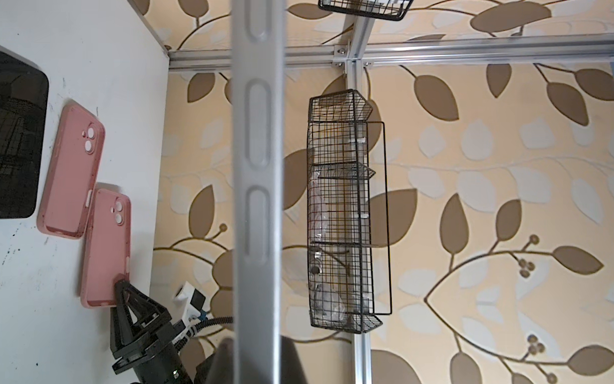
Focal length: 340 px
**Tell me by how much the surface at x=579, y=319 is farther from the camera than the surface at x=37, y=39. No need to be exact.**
My estimate is 15 in.

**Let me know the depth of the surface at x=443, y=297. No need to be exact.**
That's 27 in.

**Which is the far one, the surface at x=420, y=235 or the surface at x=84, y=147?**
Farther: the surface at x=420, y=235

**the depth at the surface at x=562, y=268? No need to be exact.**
Approximately 28 in.

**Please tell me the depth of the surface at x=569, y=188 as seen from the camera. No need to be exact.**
I'd estimate 29 in.

